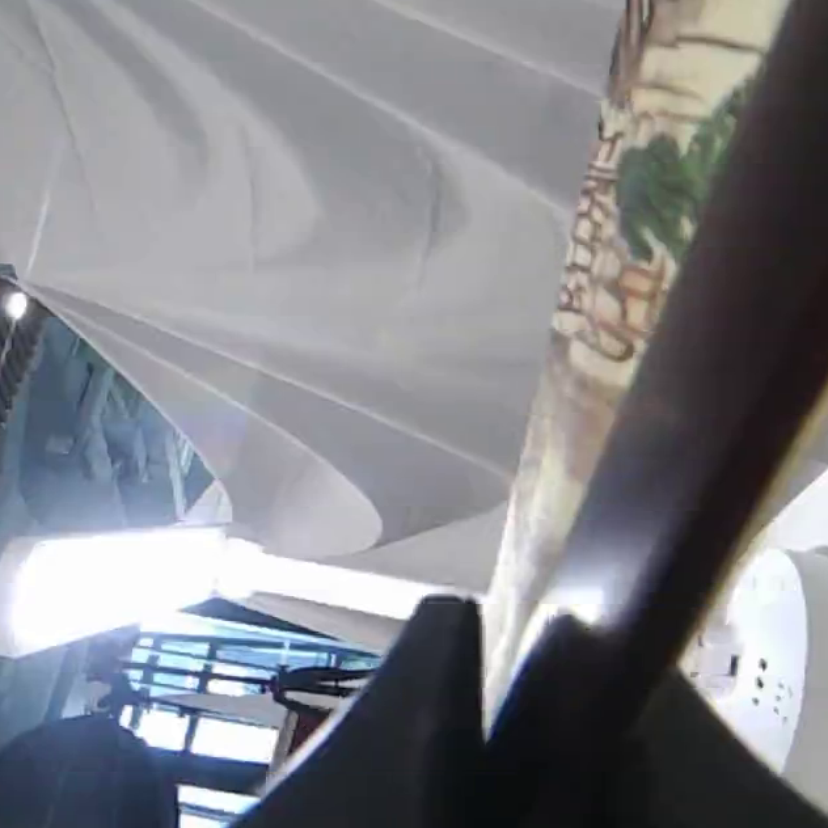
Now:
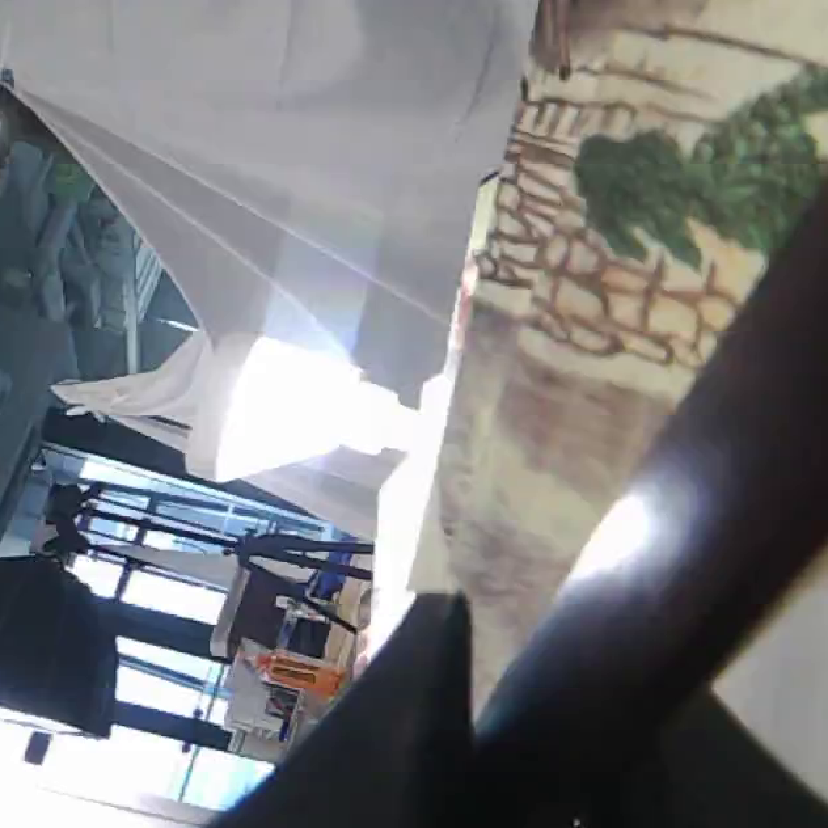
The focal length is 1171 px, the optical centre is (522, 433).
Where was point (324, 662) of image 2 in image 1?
hidden
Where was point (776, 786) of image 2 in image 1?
on the gripper
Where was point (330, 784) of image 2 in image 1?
on the gripper
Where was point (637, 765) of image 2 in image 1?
on the gripper
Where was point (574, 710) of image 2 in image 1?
on the gripper
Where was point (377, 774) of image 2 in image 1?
on the gripper
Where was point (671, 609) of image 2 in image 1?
on the gripper
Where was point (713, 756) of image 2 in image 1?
on the gripper
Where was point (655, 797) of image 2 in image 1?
on the gripper
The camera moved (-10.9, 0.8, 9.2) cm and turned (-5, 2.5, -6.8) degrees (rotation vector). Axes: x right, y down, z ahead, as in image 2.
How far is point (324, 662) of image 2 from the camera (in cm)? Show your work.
In image 1: hidden, so can't triangulate
Depth by eye ~ 347.8 cm
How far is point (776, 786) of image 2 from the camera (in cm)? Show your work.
In image 1: it moves with the camera, so can't triangulate
Depth by eye ~ 8.1 cm
